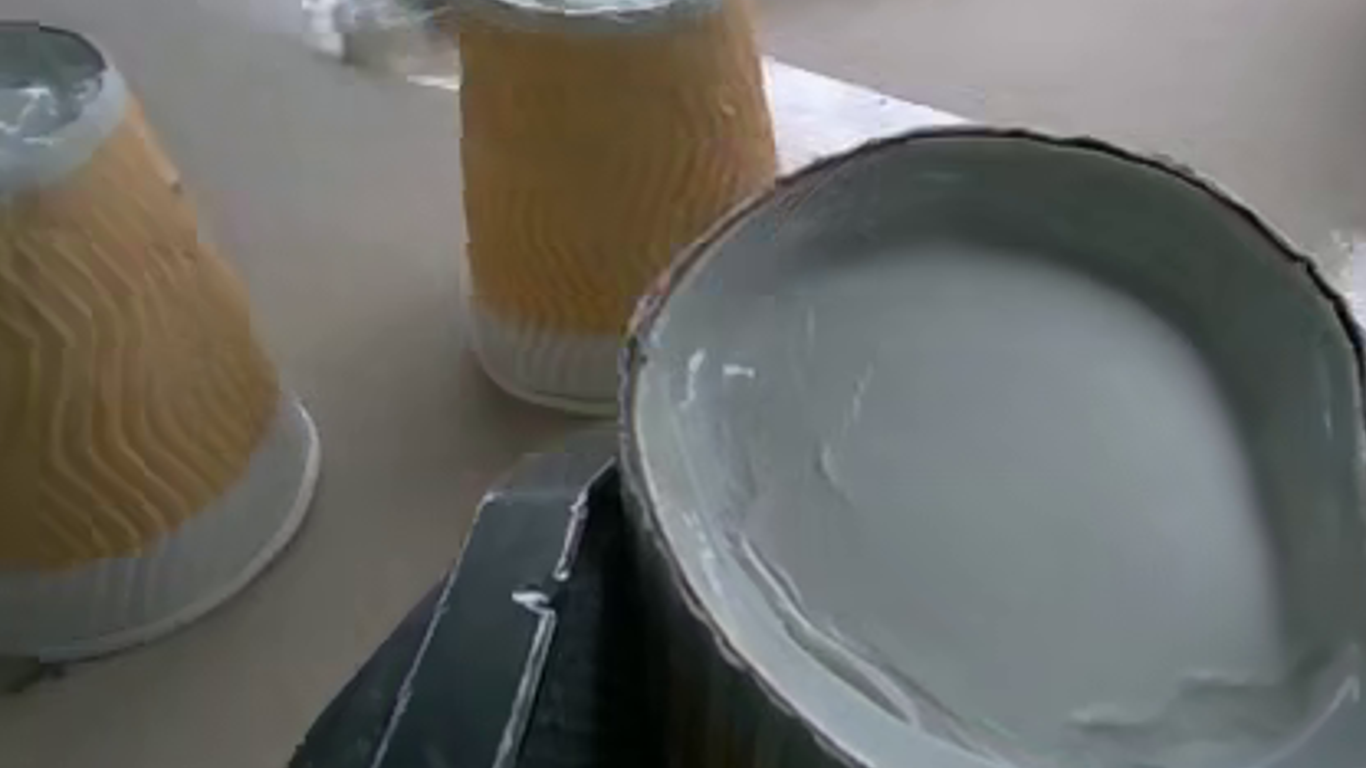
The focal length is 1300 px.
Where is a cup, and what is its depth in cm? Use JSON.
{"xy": [599, 8], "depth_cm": 20.9}
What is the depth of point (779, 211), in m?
0.09
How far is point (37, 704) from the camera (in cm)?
19.1
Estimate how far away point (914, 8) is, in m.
0.36
